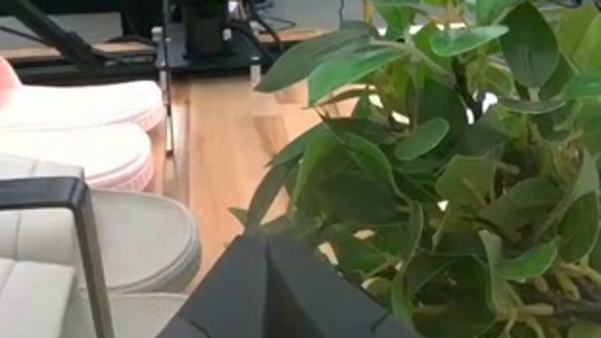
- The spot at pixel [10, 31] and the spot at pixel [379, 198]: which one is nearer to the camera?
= spot at pixel [379, 198]
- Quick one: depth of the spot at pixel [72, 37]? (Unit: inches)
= 28.2
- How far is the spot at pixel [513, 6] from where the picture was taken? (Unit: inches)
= 7.9
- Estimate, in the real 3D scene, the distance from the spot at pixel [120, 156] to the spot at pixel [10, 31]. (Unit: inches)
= 19.0
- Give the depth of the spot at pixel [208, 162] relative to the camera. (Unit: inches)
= 21.3
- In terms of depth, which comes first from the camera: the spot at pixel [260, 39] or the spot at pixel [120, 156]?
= spot at pixel [120, 156]
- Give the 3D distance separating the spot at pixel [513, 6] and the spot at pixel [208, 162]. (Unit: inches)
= 14.7
